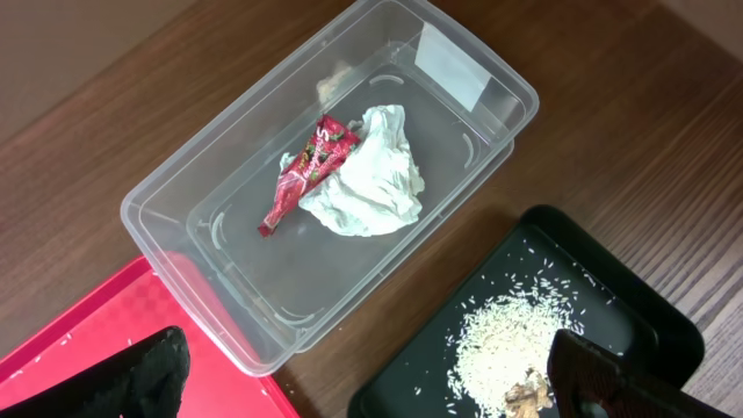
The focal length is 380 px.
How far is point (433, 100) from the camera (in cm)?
42.8
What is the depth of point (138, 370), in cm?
7.5
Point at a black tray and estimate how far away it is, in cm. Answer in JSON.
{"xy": [639, 326], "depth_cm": 36.1}
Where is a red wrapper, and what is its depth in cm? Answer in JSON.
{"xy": [333, 141], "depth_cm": 37.8}
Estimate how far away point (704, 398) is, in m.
0.342
